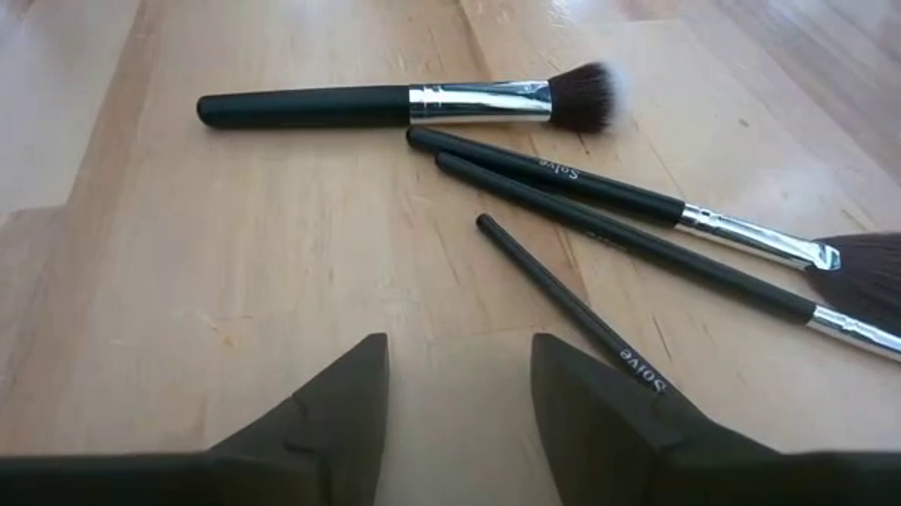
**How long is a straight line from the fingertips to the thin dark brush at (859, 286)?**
103 millimetres

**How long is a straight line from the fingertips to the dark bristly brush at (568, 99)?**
92 millimetres

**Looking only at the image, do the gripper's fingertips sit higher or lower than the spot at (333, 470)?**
higher

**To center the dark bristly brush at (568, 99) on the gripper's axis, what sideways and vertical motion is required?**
36 millimetres to the right, 53 millimetres up

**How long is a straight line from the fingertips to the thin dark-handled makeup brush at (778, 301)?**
79 millimetres

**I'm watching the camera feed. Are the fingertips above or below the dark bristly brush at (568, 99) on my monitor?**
below

